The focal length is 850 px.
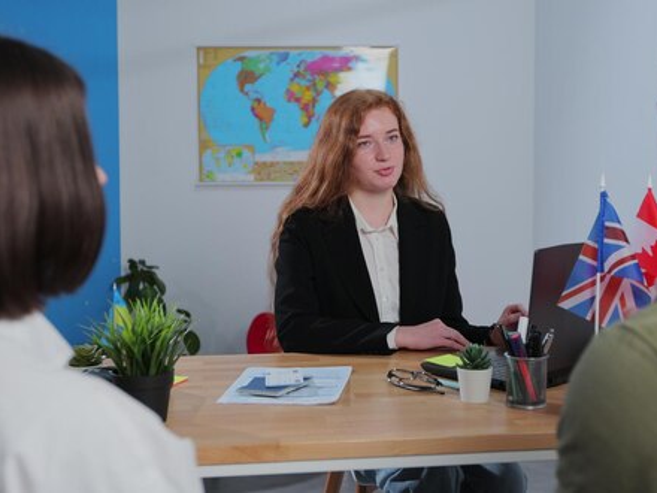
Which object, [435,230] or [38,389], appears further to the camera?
[435,230]

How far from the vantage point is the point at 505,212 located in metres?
4.73

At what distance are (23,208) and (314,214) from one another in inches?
69.9

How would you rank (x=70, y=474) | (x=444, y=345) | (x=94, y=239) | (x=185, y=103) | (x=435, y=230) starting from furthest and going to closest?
(x=185, y=103)
(x=435, y=230)
(x=444, y=345)
(x=94, y=239)
(x=70, y=474)

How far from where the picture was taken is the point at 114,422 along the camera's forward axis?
69 centimetres

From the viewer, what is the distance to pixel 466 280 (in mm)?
4750

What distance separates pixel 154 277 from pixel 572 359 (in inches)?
119

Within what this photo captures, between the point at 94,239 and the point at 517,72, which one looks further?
the point at 517,72

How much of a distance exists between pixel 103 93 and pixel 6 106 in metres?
4.04

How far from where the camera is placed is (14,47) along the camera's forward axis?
74cm

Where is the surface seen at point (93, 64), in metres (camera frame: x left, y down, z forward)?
(1.24, -0.96, 4.57)

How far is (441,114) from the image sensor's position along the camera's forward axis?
465cm

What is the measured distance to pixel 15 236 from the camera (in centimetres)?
71

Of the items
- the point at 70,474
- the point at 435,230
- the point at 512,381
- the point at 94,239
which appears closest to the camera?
the point at 70,474

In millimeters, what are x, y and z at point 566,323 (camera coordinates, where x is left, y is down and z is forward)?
(-502, 162, 1774)

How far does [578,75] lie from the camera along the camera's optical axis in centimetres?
391

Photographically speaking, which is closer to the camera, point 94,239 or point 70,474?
point 70,474

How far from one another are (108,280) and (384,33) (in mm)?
2004

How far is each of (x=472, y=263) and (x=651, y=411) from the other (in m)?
4.08

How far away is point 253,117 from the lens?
15.0 ft

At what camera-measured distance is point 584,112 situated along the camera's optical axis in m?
3.85

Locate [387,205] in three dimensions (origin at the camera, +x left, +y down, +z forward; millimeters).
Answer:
(-178, -124, 2561)

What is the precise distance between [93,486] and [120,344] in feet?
2.68
